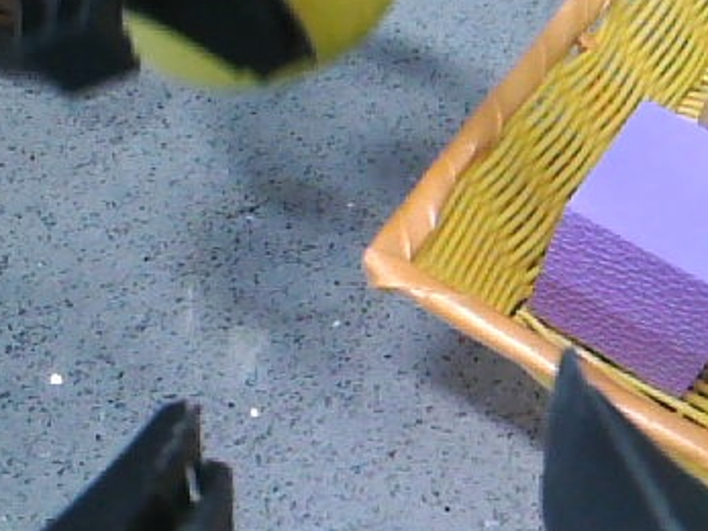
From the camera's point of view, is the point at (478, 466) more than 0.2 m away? Yes.
